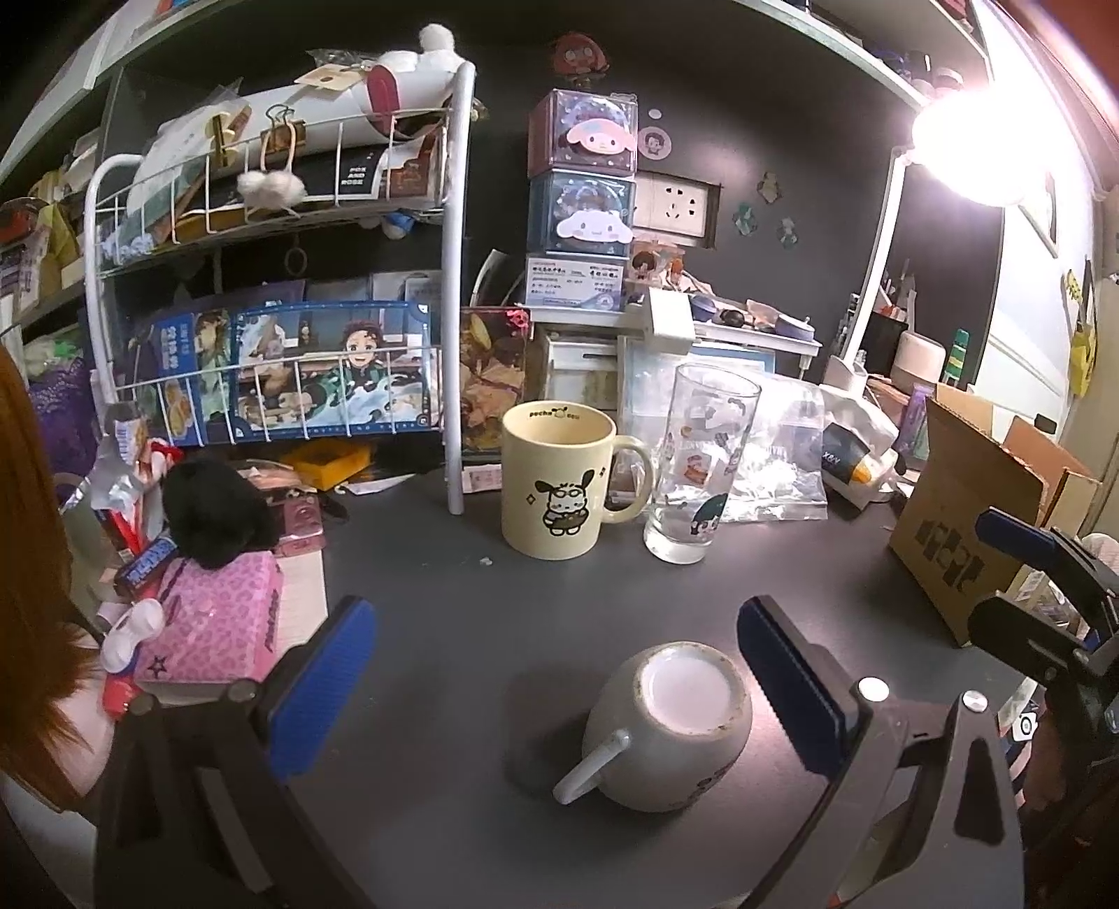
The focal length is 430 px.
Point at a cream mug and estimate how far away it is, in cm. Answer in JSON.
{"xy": [555, 483], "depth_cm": 27.9}
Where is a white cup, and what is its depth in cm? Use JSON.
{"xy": [668, 727], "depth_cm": 14.0}
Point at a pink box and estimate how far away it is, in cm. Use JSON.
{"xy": [210, 622], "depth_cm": 17.9}
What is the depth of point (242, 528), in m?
0.23
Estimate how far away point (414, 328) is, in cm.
32.1
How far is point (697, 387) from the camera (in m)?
0.26
